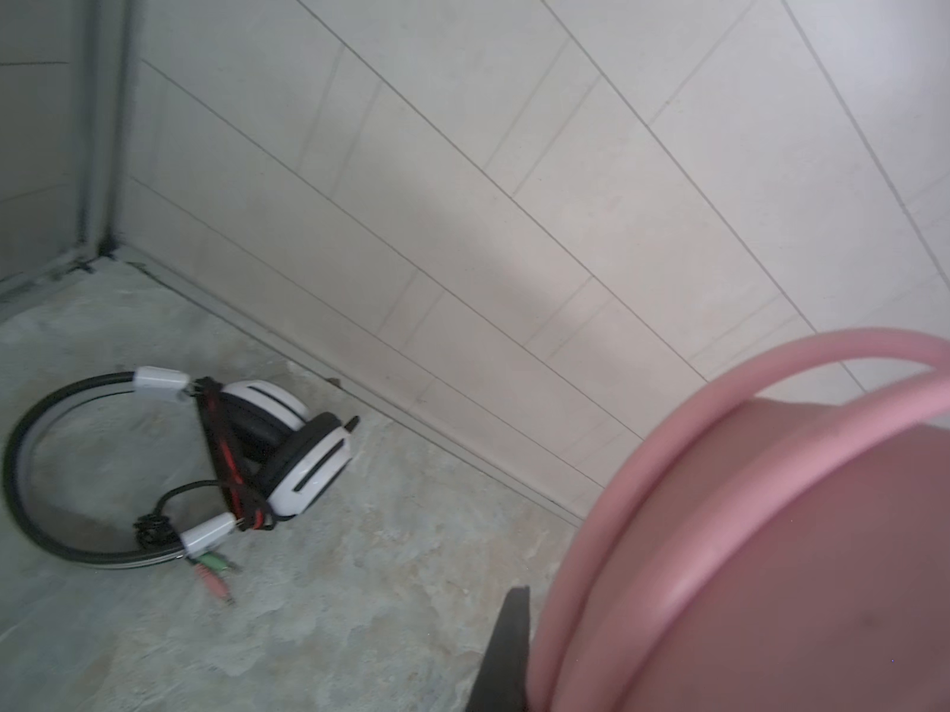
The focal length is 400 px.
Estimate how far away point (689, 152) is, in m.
0.380
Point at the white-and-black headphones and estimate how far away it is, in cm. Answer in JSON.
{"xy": [279, 453], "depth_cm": 36.3}
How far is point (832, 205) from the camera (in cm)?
39.6
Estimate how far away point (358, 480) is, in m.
0.491
